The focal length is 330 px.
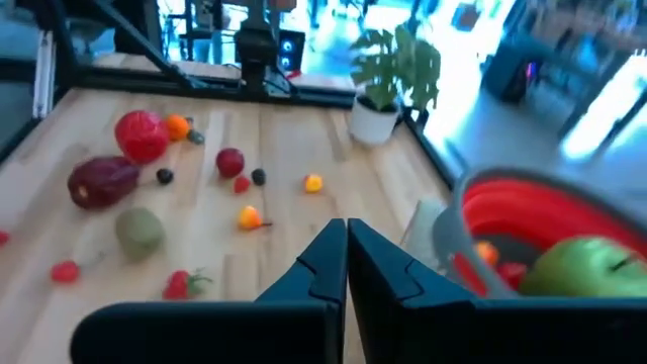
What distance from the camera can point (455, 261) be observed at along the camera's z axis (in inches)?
8.33

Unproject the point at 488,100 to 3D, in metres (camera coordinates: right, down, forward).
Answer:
(1.674, -0.796, 3.281)

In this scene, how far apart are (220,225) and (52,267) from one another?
19.3cm

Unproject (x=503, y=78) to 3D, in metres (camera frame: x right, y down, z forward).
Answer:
(1.797, -1.002, 3.221)

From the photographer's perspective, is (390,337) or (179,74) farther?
(179,74)

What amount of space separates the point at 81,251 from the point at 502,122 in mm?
3252

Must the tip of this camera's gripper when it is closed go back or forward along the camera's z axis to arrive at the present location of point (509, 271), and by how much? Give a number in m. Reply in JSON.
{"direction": "forward", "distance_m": 0.166}

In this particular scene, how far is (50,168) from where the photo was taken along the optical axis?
1.595 feet

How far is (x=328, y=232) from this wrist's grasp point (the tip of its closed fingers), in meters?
0.018

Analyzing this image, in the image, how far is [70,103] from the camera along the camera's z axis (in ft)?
2.014

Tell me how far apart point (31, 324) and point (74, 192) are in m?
0.159

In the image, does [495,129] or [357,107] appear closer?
[357,107]

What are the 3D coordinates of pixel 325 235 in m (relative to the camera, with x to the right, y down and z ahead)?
(0.001, 0.015, 0.092)

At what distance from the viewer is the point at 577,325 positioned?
1.42 inches

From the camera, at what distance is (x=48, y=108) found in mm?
580

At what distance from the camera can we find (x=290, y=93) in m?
0.762

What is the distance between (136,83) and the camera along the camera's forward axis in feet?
2.244

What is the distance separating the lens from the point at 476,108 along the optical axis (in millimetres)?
3074

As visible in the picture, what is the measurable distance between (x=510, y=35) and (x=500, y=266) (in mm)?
3853

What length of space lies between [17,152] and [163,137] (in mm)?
216

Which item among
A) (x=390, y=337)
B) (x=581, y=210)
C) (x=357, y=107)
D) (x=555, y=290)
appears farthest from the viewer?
(x=357, y=107)

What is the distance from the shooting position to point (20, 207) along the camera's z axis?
42.5 cm

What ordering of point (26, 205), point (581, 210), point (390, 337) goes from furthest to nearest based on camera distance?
point (26, 205) → point (581, 210) → point (390, 337)

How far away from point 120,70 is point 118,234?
1.588 ft

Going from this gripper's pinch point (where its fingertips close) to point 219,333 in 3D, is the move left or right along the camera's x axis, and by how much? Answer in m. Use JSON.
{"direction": "left", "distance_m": 0.022}

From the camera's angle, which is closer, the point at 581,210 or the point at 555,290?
the point at 555,290

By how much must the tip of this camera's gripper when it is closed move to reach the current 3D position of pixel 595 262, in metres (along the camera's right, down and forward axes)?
(0.191, 0.042, 0.130)
